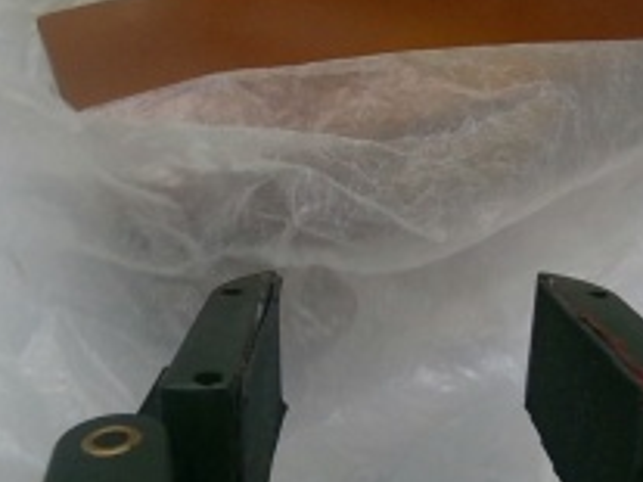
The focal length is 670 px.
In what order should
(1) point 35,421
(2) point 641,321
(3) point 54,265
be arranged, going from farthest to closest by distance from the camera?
(3) point 54,265, (1) point 35,421, (2) point 641,321

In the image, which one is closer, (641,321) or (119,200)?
(641,321)

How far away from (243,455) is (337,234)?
0.324ft

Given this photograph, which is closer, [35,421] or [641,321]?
[641,321]

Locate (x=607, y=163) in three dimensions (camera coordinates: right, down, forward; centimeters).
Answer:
(7.6, -2.0, 17.8)

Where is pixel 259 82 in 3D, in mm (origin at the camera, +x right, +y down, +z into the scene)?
(-17, -42, 185)

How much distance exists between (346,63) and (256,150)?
3.4 centimetres

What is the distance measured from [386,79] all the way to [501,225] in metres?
0.05

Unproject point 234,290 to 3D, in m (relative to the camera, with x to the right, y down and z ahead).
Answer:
(-0.014, 0.008, 0.107)

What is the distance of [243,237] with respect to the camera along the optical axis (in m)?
0.17

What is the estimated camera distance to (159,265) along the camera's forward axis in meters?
0.17

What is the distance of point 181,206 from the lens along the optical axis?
0.17 meters

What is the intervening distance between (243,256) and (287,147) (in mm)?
31

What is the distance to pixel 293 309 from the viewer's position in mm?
164

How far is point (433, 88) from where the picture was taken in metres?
0.18

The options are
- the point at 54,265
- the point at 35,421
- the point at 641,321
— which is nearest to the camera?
the point at 641,321

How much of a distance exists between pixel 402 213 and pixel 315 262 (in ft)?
0.08

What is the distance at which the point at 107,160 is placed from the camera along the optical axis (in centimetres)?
18.0

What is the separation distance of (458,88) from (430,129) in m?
0.01

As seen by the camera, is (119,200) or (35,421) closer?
(35,421)

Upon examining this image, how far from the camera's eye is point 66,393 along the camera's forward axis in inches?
5.97

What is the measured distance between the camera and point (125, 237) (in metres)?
0.17

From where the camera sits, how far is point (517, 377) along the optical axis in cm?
15.7
